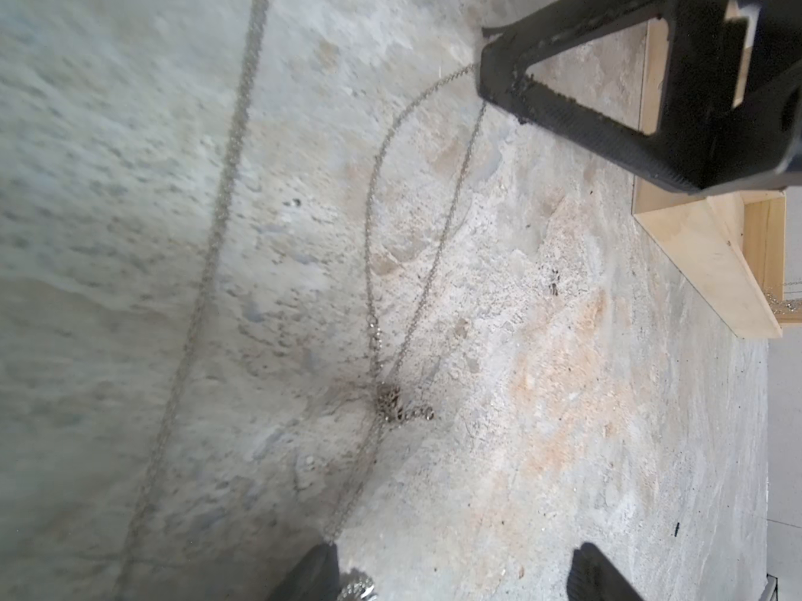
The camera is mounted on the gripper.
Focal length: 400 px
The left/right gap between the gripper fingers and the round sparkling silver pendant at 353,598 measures 0.026 metres to the left.
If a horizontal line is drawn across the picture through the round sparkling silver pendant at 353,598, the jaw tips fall above it.
